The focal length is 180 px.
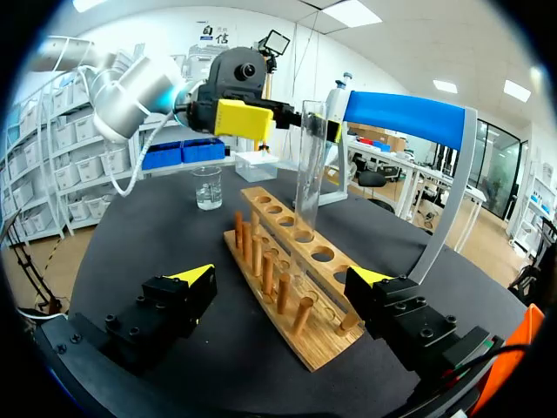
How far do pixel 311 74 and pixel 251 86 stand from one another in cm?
289.3

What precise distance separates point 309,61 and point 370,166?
6.719ft

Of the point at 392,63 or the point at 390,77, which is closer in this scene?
the point at 392,63

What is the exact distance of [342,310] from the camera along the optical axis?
0.597 ft

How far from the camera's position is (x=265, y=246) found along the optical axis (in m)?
0.268

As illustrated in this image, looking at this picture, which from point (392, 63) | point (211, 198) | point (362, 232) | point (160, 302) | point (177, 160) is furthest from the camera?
point (392, 63)

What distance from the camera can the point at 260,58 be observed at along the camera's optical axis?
0.173 metres

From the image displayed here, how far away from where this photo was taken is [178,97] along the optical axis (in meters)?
0.221

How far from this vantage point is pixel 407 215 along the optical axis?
2009 millimetres

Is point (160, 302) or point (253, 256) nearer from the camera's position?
point (160, 302)

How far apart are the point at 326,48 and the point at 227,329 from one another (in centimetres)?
353.3

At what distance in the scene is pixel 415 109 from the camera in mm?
196

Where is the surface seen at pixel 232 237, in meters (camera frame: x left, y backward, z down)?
(0.078, -0.280, 0.054)

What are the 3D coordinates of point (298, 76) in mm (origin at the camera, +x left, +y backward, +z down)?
(-235, -2260, -1895)

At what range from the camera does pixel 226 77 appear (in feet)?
0.538

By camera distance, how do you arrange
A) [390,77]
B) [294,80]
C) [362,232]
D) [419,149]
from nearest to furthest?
1. [362,232]
2. [294,80]
3. [390,77]
4. [419,149]

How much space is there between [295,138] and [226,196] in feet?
8.089

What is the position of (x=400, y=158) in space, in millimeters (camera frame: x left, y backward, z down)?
(-1173, -1505, -448)

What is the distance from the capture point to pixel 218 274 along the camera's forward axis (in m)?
0.226

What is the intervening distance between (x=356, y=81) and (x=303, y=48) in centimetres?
136.9

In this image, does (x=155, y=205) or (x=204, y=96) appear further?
(x=155, y=205)

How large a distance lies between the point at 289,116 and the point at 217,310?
24.3 centimetres

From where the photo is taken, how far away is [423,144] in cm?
414.6
